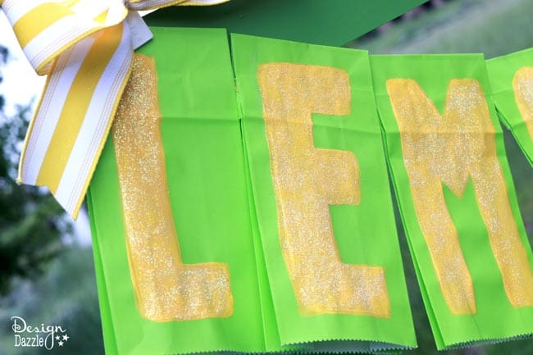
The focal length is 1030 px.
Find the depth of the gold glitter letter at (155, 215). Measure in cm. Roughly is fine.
approx. 82 cm

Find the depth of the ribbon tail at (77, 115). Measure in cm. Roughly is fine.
approx. 81 cm

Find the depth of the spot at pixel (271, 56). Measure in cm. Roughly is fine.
approx. 90 cm

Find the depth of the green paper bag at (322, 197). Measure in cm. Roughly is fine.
approx. 89 cm

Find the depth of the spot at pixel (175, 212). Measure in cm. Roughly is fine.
approx. 83 cm

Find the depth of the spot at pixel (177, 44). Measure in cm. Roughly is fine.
approx. 87 cm

